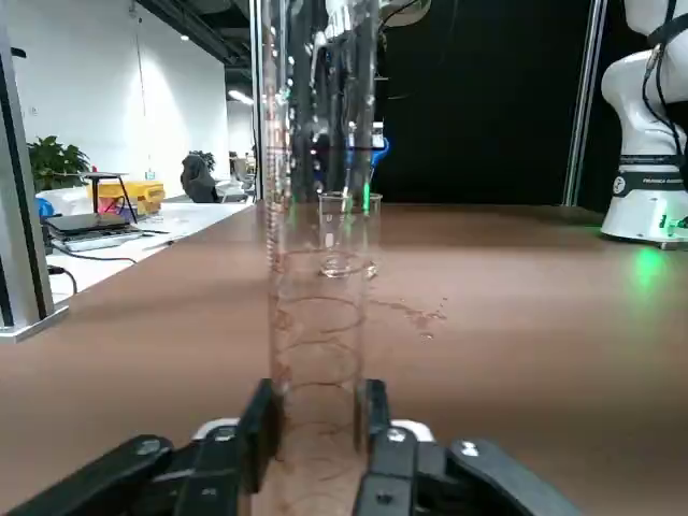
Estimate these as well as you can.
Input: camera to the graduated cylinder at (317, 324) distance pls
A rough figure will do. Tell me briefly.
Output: The graduated cylinder at (317, 324) sits about 13cm away.
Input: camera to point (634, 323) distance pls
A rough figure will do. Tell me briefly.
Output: Point (634, 323) sits about 47cm away.
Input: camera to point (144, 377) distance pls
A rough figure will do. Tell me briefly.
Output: Point (144, 377) sits about 34cm away.
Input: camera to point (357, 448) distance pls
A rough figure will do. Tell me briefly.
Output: Point (357, 448) sits about 14cm away.
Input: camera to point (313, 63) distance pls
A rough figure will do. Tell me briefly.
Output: Point (313, 63) sits about 11cm away.
